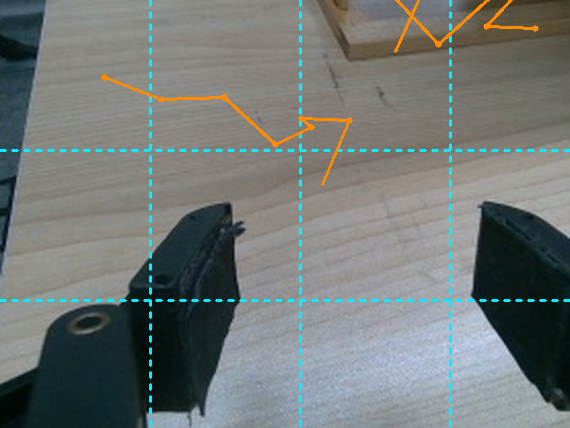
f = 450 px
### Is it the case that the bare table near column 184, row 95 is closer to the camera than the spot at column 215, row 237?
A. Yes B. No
B. No

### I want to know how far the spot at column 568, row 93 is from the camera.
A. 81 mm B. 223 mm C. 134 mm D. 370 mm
B. 223 mm

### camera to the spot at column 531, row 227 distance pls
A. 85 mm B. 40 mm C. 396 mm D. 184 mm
A. 85 mm

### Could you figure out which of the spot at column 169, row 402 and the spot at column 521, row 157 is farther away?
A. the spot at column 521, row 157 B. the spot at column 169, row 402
A. the spot at column 521, row 157

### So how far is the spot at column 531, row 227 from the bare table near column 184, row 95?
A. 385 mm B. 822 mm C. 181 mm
C. 181 mm

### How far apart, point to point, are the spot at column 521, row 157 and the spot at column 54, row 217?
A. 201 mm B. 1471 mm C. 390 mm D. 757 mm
A. 201 mm

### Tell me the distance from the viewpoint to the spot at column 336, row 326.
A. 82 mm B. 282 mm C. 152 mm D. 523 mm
C. 152 mm

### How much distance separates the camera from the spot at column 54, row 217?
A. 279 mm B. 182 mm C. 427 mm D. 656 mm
B. 182 mm

